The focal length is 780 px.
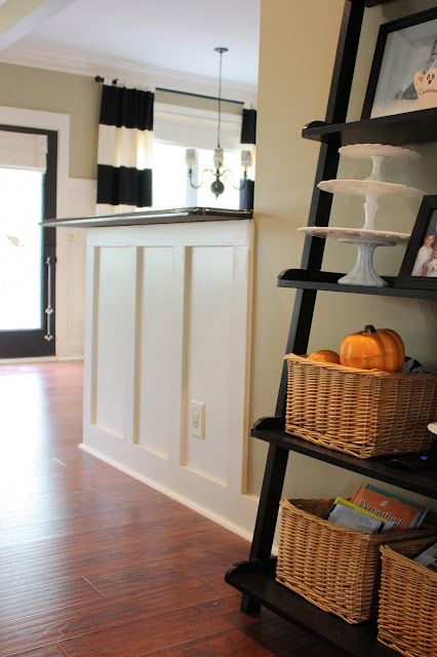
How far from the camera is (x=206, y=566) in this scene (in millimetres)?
2184

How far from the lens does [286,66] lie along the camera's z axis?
7.54ft

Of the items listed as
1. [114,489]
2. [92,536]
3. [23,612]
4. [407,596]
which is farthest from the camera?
[114,489]

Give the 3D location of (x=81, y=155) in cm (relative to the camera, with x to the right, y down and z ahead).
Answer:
(-116, -146, 657)

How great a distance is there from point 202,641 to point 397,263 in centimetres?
99

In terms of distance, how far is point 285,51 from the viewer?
2.30 metres

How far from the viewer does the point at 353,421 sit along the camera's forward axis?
1.67 m

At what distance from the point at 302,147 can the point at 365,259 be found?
0.64 metres

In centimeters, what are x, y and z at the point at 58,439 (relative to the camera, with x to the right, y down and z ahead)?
(-74, 52, 361)

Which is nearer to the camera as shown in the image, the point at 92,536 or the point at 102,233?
the point at 92,536

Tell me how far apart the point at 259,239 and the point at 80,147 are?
451 cm

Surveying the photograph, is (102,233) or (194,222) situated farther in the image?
(102,233)

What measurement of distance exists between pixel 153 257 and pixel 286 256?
2.58ft

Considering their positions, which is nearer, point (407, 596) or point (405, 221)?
point (407, 596)

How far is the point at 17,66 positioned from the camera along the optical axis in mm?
6227

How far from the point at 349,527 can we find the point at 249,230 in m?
1.02

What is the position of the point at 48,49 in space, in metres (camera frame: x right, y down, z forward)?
(-1.36, -2.23, 6.24)

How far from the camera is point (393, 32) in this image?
1.87 meters

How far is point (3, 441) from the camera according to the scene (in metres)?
3.54

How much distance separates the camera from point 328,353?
1.81 metres

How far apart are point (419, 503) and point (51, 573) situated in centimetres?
99

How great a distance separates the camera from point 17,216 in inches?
250

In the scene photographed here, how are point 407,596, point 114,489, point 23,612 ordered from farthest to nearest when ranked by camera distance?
1. point 114,489
2. point 23,612
3. point 407,596
